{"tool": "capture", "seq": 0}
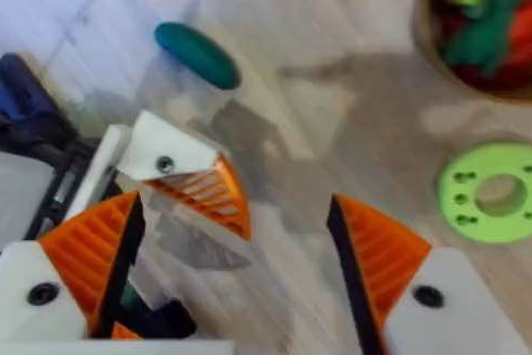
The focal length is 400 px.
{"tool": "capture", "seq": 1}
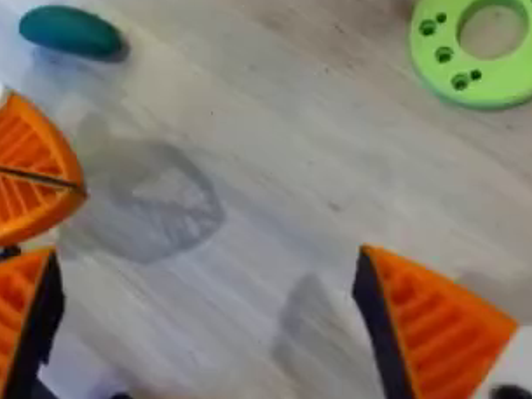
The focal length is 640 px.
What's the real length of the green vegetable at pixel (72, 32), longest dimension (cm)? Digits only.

8

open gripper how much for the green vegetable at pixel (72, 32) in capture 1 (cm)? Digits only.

3

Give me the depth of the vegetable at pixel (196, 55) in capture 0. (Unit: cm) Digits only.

36

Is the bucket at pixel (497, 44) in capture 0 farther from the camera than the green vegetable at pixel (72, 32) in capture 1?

no

